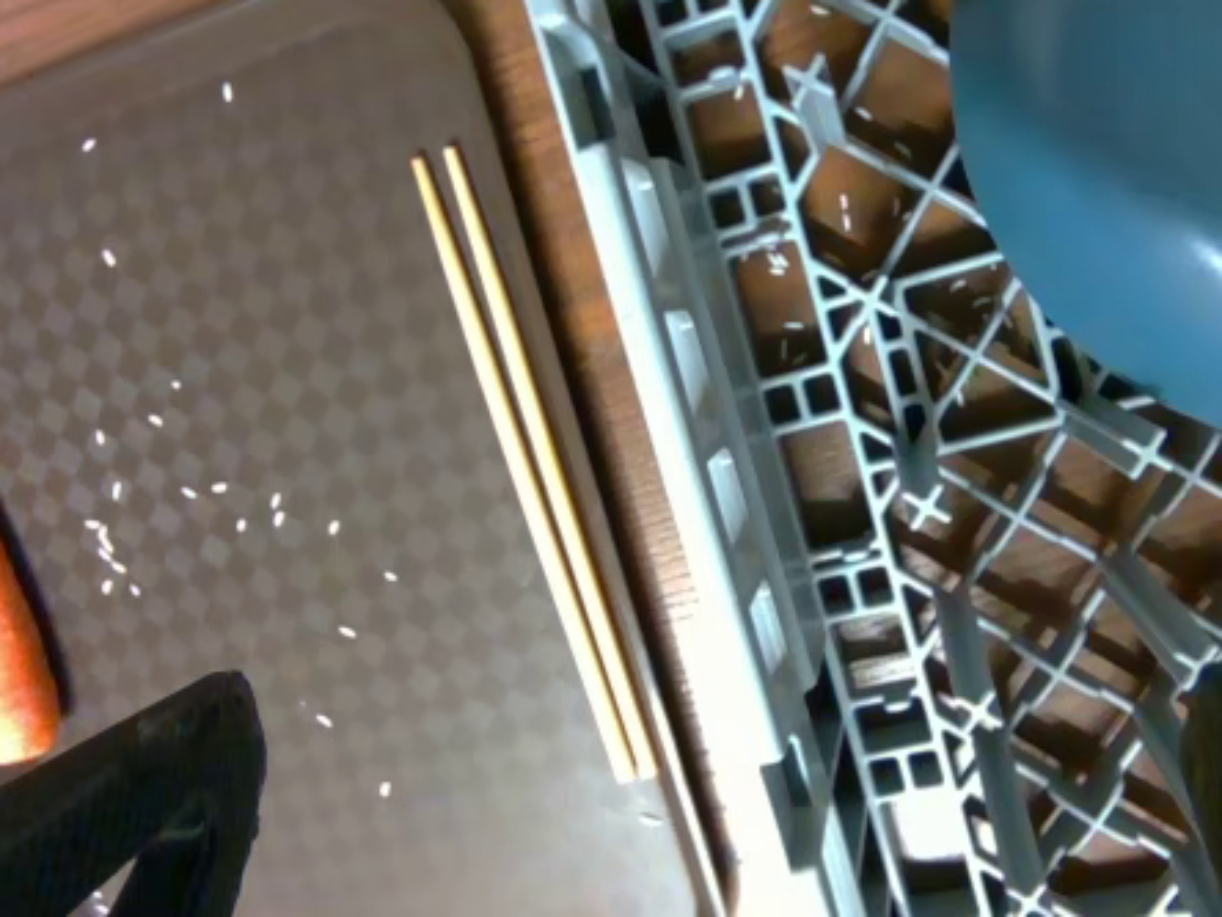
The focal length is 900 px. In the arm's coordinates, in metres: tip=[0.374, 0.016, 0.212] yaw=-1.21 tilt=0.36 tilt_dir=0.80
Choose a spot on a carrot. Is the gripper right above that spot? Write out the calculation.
Carrot: at (6, 684)
Spot straight below the gripper: (831, 455)
Offset right in the image ≈ -0.324 m
Offset up in the image ≈ -0.100 m
Image right, in the arm's axes = (cos(yaw), sin(yaw)) = (cos(-1.21), sin(-1.21)) = (0.353, -0.936)
Image up, in the arm's axes = (-sin(yaw), cos(yaw)) = (0.936, 0.353)
Move = offset right × image right + offset up × image up = -0.324 × (0.353, -0.936) + (-0.100) × (0.936, 0.353) = (-0.208, 0.268) m
Goal = tip + move = (0.374, 0.016) + (-0.208, 0.268) = (0.166, 0.284) m
Length of the move = √((-0.208)² + 0.268²) = 0.339 m
Lined up (within 0.02 m)? 0.339 ≥ 0.02, so no
